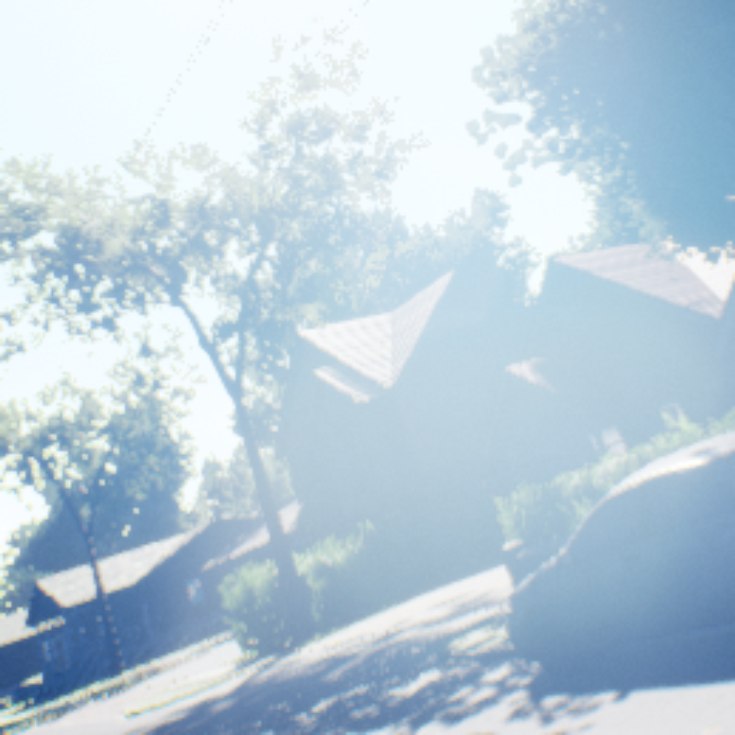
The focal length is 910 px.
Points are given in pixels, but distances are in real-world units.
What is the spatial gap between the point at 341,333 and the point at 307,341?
5.36 ft

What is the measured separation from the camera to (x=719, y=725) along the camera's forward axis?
7.07 m

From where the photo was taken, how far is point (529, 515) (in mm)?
18094

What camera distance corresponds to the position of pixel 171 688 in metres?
29.0

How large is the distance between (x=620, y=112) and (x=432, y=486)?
26396 mm

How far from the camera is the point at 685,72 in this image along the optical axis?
11533mm

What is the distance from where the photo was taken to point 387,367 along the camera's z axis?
38.9m

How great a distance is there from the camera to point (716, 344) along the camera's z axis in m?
23.0

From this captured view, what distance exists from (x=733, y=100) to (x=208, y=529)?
59364 millimetres

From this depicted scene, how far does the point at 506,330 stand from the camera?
4168 cm

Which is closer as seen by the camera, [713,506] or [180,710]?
[713,506]

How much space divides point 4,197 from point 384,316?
21.1 m

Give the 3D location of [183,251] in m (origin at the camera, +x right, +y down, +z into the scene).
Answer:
(-6.49, -4.35, 32.09)

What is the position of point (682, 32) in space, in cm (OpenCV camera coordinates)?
(404, -429, 1085)

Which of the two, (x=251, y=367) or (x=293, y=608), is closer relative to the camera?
(x=293, y=608)

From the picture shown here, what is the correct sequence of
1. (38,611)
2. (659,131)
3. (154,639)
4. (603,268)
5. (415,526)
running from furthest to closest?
1. (38,611)
2. (154,639)
3. (415,526)
4. (603,268)
5. (659,131)

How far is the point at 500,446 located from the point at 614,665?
21.5 meters

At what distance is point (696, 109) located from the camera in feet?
36.9

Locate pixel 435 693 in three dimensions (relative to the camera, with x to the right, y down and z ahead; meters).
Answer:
(0.87, 3.84, 12.63)

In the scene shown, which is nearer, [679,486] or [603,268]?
[679,486]

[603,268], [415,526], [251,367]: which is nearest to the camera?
[603,268]

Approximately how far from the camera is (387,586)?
31020mm

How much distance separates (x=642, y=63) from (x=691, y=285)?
1685cm
